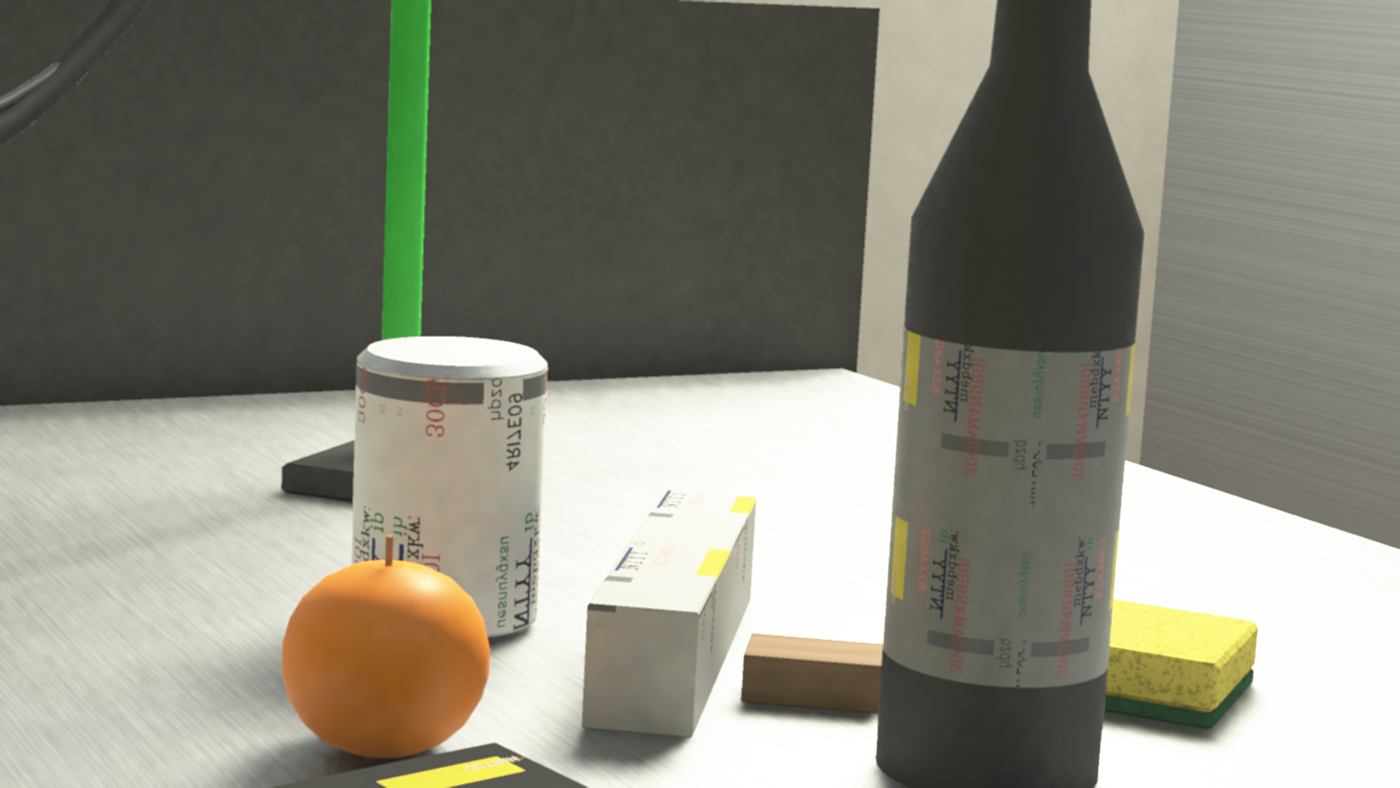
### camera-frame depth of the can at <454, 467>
The picture puts the can at <454, 467> at a depth of 93.2 centimeters.

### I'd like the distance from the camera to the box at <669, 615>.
The picture puts the box at <669, 615> at a depth of 84.7 centimeters.

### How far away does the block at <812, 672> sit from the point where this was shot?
The z-distance from the camera to the block at <812, 672> is 89.2 centimeters.

